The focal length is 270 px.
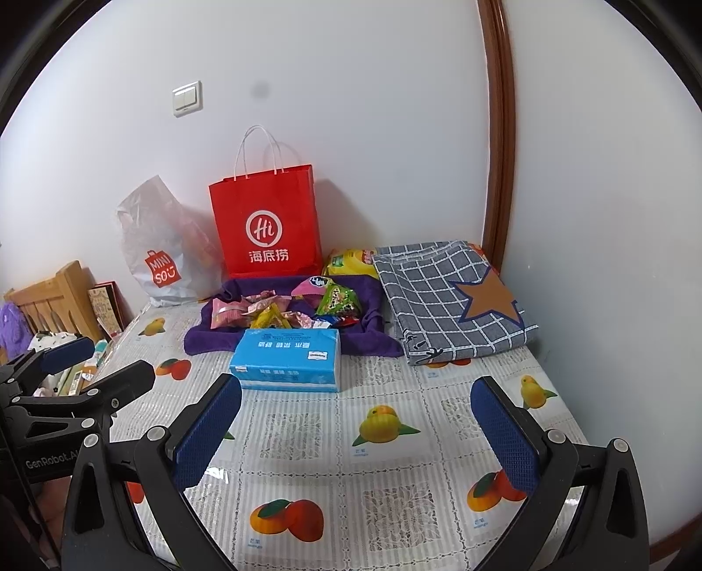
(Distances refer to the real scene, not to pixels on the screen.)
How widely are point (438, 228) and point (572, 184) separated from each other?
0.391 meters

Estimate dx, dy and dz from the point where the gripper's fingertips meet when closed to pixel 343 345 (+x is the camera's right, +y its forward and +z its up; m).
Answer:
(-0.022, 0.308, -0.040)

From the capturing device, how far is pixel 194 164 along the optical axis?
555 millimetres

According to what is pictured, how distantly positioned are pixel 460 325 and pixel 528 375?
0.512ft

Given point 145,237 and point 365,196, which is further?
point 365,196

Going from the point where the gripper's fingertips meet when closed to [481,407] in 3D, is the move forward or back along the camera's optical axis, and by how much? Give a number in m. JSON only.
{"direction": "back", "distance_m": 0.033}

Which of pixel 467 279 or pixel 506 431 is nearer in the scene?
pixel 506 431

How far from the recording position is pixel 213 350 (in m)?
0.450

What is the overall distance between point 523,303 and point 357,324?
0.443 meters

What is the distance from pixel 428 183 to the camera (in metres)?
0.636

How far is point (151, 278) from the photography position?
536mm

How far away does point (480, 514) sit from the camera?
0.206m

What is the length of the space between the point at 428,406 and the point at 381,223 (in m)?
0.486

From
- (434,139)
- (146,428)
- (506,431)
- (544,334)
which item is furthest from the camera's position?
(434,139)

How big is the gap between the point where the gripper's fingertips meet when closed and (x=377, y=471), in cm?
21.9

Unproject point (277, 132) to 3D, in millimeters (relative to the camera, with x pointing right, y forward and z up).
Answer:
(-191, 545, 401)

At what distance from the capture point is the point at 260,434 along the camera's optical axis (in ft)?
1.033

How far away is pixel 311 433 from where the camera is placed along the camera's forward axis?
0.320 metres

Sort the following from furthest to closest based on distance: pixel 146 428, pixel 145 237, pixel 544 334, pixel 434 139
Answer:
pixel 434 139
pixel 544 334
pixel 145 237
pixel 146 428

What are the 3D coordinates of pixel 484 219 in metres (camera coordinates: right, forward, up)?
(0.365, 0.690, 0.227)

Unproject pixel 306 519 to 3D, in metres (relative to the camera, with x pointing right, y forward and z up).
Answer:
(-0.054, 0.219, -0.240)

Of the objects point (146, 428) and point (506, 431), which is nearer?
point (506, 431)

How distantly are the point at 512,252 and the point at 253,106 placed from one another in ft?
2.502

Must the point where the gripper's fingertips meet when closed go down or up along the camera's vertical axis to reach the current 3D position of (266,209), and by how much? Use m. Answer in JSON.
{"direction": "up", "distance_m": 0.225}

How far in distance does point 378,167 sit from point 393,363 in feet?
1.531

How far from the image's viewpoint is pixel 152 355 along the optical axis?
432 millimetres

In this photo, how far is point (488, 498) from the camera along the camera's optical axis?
0.220 meters
